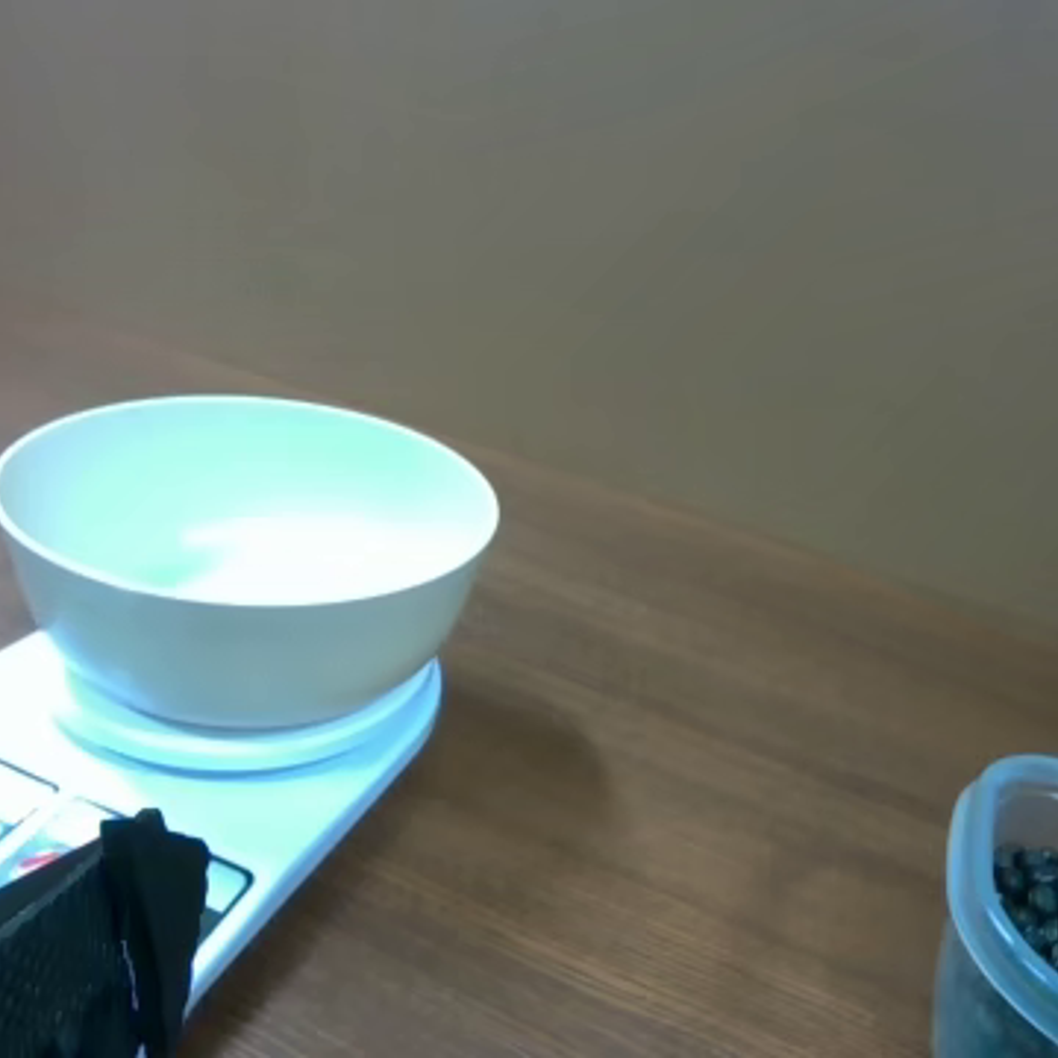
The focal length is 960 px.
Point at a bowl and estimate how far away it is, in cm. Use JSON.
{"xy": [251, 533], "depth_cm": 40.3}
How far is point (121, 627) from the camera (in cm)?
27.0
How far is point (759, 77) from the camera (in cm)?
54.2
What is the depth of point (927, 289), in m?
0.557
